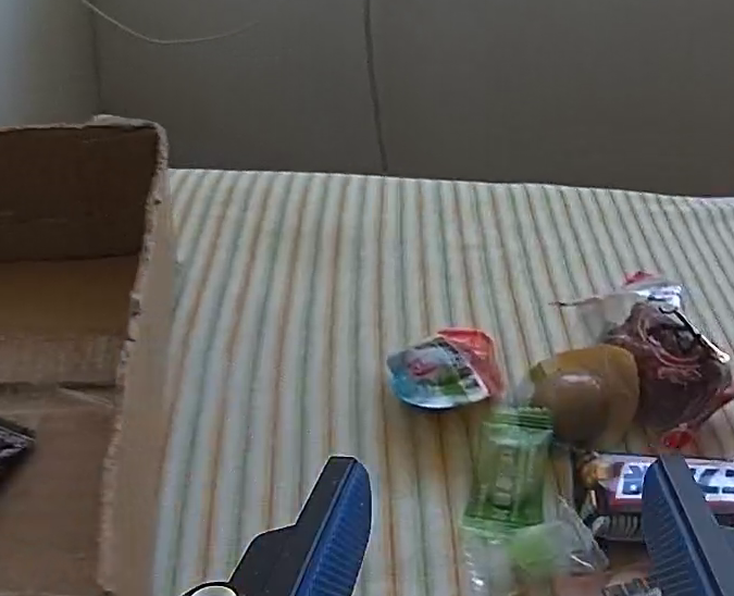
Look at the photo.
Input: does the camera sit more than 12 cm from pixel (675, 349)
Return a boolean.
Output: true
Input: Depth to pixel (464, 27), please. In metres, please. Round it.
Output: 0.60 m
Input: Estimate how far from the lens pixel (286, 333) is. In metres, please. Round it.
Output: 0.25 m
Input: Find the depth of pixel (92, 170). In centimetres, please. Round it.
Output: 25 cm
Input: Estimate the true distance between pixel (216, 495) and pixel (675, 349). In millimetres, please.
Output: 157 mm
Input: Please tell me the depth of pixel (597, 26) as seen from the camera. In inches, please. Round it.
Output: 23 in
